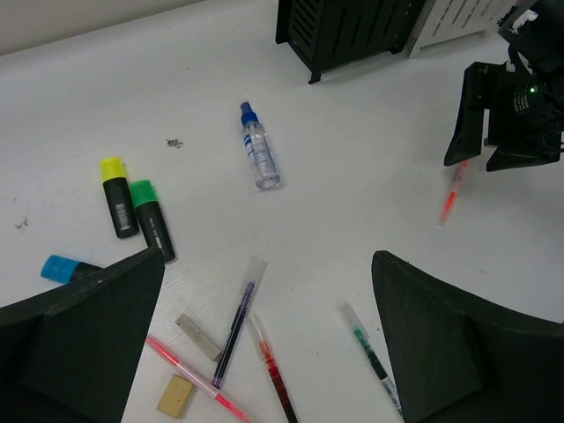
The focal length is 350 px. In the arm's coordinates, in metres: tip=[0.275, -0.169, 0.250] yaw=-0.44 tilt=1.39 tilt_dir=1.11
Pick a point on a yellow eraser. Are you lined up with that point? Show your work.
Yellow eraser: pixel (177, 392)
Spot straight below the gripper: (251, 342)
Error right in the picture ~ -0.067 m
Error up in the picture ~ -0.048 m
Picture right, in the arm's axes = (cos(yaw), sin(yaw)) = (cos(-0.44), sin(-0.44)) = (0.905, -0.426)
Picture up, in the arm's axes = (-sin(yaw), cos(yaw)) = (0.426, 0.905)
Move = error right * picture right + error up * picture up = -0.067 * (0.905, -0.426) + (-0.048) * (0.426, 0.905) = (-0.081, -0.015) m
Target = tip + move = (0.275, -0.169) + (-0.081, -0.015) = (0.194, -0.184) m
Length of the move = sqrt((-0.081)**2 + (-0.015)**2) = 0.082 m
Lined up (within 0.02 m)? 0.082 >= 0.02, so no
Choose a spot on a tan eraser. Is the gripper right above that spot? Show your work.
Tan eraser: pixel (185, 323)
Spot straight below the gripper: (251, 342)
Error right in the picture ~ -0.066 m
Error up in the picture ~ 0.013 m
Picture right, in the arm's axes = (cos(yaw), sin(yaw)) = (cos(-0.44), sin(-0.44)) = (0.905, -0.426)
Picture up, in the arm's axes = (-sin(yaw), cos(yaw)) = (0.426, 0.905)
Move = error right * picture right + error up * picture up = -0.066 * (0.905, -0.426) + 0.013 * (0.426, 0.905) = (-0.054, 0.040) m
Target = tip + move = (0.275, -0.169) + (-0.054, 0.040) = (0.221, -0.129) m
Length of the move = sqrt((-0.054)**2 + 0.040**2) = 0.067 m
Lined up (within 0.02 m)? 0.067 >= 0.02, so no
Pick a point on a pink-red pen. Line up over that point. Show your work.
Pink-red pen: pixel (182, 367)
Spot straight below the gripper: (251, 342)
Error right in the picture ~ -0.065 m
Error up in the picture ~ -0.027 m
Picture right, in the arm's axes = (cos(yaw), sin(yaw)) = (cos(-0.44), sin(-0.44)) = (0.905, -0.426)
Picture up, in the arm's axes = (-sin(yaw), cos(yaw)) = (0.426, 0.905)
Move = error right * picture right + error up * picture up = -0.065 * (0.905, -0.426) + (-0.027) * (0.426, 0.905) = (-0.070, 0.003) m
Target = tip + move = (0.275, -0.169) + (-0.070, 0.003) = (0.205, -0.166) m
Length of the move = sqrt((-0.070)**2 + 0.003**2) = 0.070 m
Lined up before the move (within 0.02 m)? 0.070 >= 0.02, so no
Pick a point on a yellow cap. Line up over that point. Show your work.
Yellow cap: pixel (112, 169)
Spot straight below the gripper: (251, 342)
Error right in the picture ~ -0.177 m
Error up in the picture ~ 0.190 m
Picture right, in the arm's axes = (cos(yaw), sin(yaw)) = (cos(-0.44), sin(-0.44)) = (0.905, -0.426)
Picture up, in the arm's axes = (-sin(yaw), cos(yaw)) = (0.426, 0.905)
Move = error right * picture right + error up * picture up = -0.177 * (0.905, -0.426) + 0.190 * (0.426, 0.905) = (-0.079, 0.247) m
Target = tip + move = (0.275, -0.169) + (-0.079, 0.247) = (0.196, 0.078) m
Length of the move = sqrt((-0.079)**2 + 0.247**2) = 0.259 m
Lined up before the move (within 0.02 m)? 0.259 >= 0.02, so no
